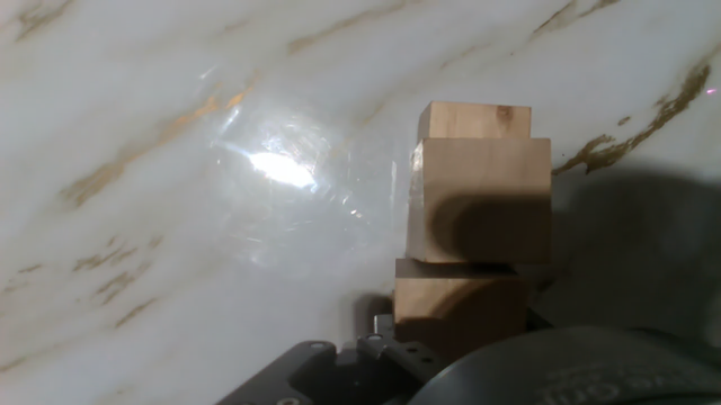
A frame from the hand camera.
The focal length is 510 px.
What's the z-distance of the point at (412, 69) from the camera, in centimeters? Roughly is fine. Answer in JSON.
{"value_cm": 29}
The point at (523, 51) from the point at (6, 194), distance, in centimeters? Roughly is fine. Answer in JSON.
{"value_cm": 30}
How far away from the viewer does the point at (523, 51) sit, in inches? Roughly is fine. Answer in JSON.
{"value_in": 11}
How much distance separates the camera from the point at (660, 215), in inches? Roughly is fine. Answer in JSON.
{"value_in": 12}
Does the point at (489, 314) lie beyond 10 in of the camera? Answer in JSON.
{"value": false}
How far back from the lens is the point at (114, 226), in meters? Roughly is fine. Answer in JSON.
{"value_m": 0.29}
